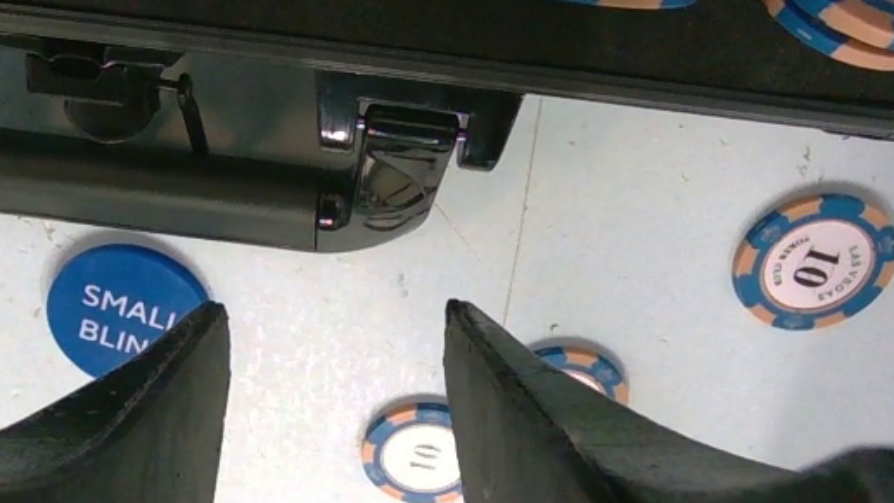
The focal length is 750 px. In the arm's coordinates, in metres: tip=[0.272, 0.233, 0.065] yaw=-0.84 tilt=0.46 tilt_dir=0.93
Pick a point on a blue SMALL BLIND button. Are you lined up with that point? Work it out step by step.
Blue SMALL BLIND button: at (125, 292)
Going straight down, the gripper lands at: (349, 249)
Offset right in the picture ≈ -0.065 m
Offset up in the picture ≈ -0.026 m
Picture right, in the arm's axes = (cos(yaw), sin(yaw)) = (cos(-0.84), sin(-0.84)) = (0.667, -0.745)
Picture up, in the arm's axes = (-sin(yaw), cos(yaw)) = (0.745, 0.667)
Move = offset right × picture right + offset up × picture up = -0.065 × (0.667, -0.745) + (-0.026) × (0.745, 0.667) = (-0.063, 0.031) m
Goal = tip + move = (0.272, 0.233) + (-0.063, 0.031) = (0.209, 0.264) m
Length of the move = √((-0.063)² + 0.031²) = 0.070 m
Lined up (within 0.02 m)? 0.070 ≥ 0.02, so no
